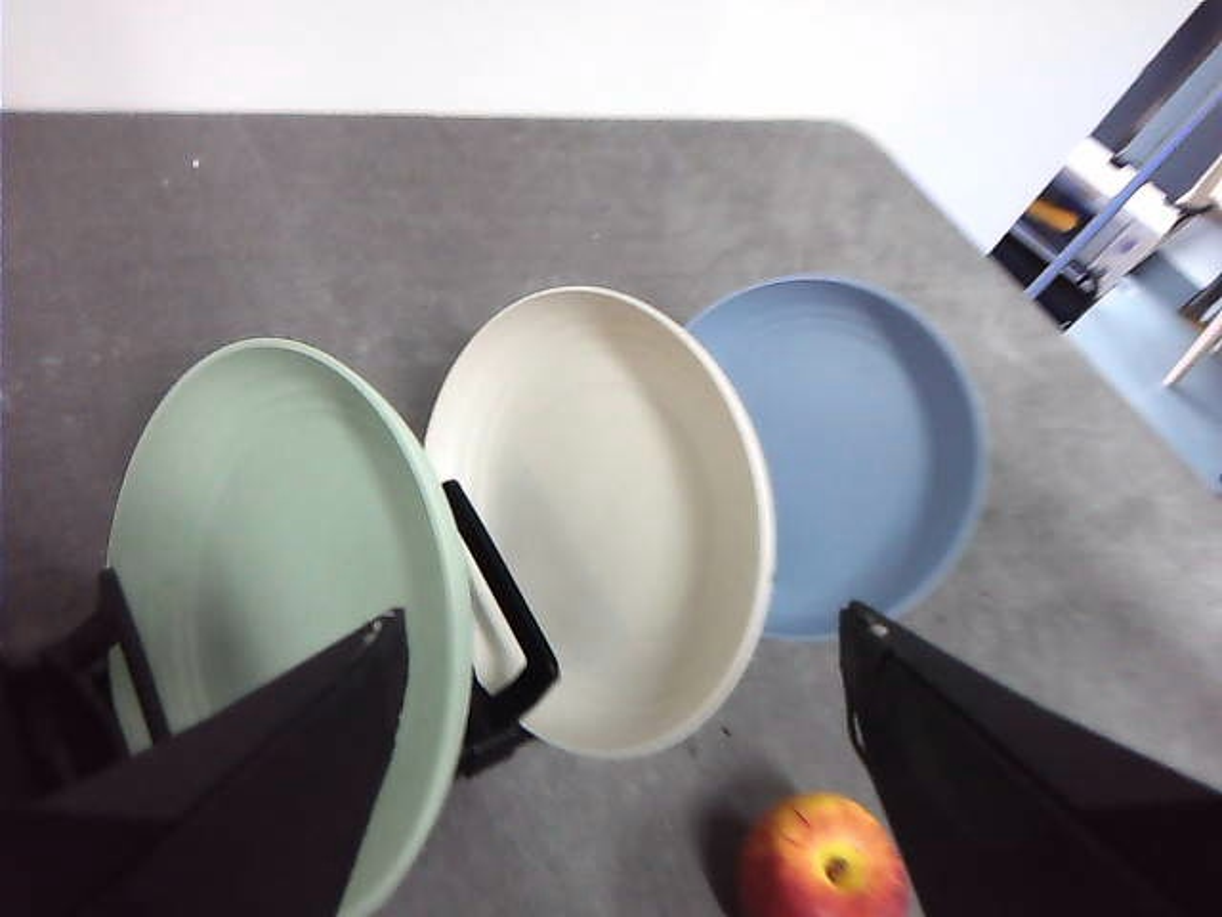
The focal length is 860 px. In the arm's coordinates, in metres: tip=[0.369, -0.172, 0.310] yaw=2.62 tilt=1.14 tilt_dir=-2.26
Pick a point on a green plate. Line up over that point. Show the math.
Green plate: at (281, 514)
Going straight down, the gripper lands: below the picture
Gap right in the picture: about -0.072 m
Gap up in the picture: about 0.144 m
Picture right, in the arm's axes = (cos(yaw), sin(yaw)) = (cos(2.62), sin(2.62)) = (-0.867, 0.498)
Picture up, in the arm's axes = (-sin(yaw), cos(yaw)) = (-0.498, -0.867)
Move = gap right * picture right + gap up * picture up = -0.072 * (-0.867, 0.498) + 0.144 * (-0.498, -0.867) = (-0.009, -0.161) m
Goal = tip + move = (0.369, -0.172) + (-0.009, -0.161) = (0.360, -0.333) m
Length of the move = sqrt((-0.009)^2 + (-0.161)^2) = 0.161 m
Lined up before moving (within 0.02 m)? 0.161 >= 0.02, so no
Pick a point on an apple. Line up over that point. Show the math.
Apple: at (821, 858)
Going straight down, the gripper lands: below the picture
Gap right in the picture: about 0.177 m
Gap up in the picture: about 0.068 m
Picture right, in the arm's axes = (cos(yaw), sin(yaw)) = (cos(2.62), sin(2.62)) = (-0.867, 0.498)
Picture up, in the arm's axes = (-sin(yaw), cos(yaw)) = (-0.498, -0.867)
Move = gap right * picture right + gap up * picture up = 0.177 * (-0.867, 0.498) + 0.068 * (-0.498, -0.867) = (-0.187, 0.029) m
Goal = tip + move = (0.369, -0.172) + (-0.187, 0.029) = (0.182, -0.143) m
Length of the move = sqrt((-0.187)^2 + 0.029^2) = 0.189 m
Lined up before moving (within 0.02 m)? 0.189 >= 0.02, so no
